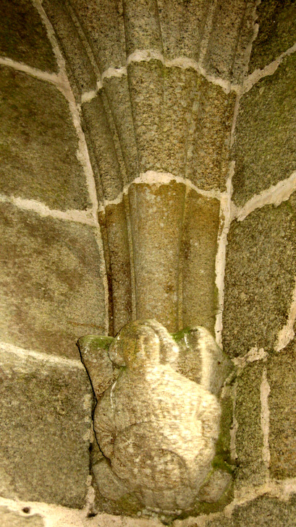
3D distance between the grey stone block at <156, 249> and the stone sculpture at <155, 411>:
0.36 m.
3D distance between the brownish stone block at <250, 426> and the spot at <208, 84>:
0.78 m.
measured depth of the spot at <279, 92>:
1.59 m.
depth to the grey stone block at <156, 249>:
1.60 m.
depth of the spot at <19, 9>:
1.82 m.
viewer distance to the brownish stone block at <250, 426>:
1.48 m.
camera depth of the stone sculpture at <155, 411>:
1.43 m.
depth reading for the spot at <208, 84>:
1.70 m.
